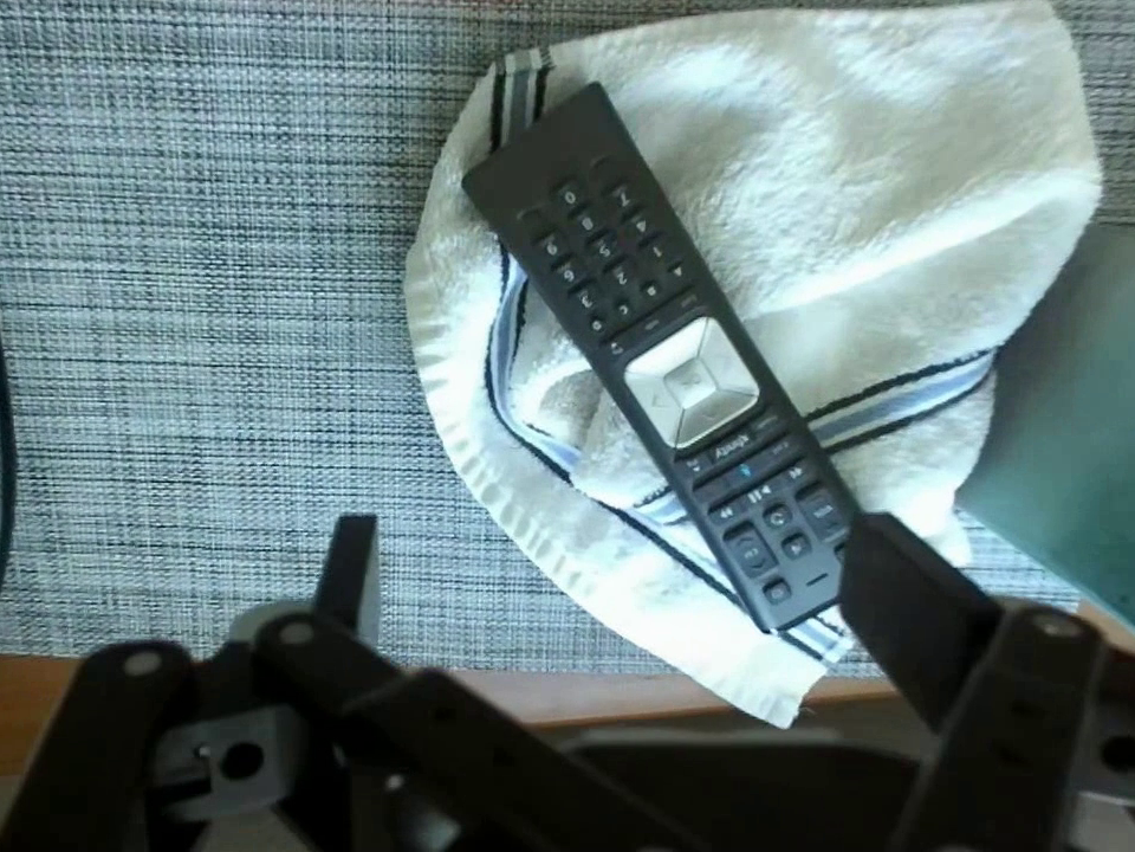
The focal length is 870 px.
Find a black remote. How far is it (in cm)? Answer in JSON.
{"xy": [672, 355], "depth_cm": 27.4}
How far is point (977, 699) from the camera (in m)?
0.093
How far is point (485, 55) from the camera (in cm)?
28.5
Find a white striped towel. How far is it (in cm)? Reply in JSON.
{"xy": [873, 200], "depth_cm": 26.4}
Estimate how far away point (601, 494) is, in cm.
31.2
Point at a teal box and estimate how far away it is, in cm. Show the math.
Location: (1096, 438)
Opposite edges: (1079, 245), (1079, 589)
Size in pixels = 589 − 245 = 344 px
True size ≈ 10.8 cm
Depth = focal length × true size ÷ size in pixels = 870 × 10.8 ÷ 344 = 27.3 cm
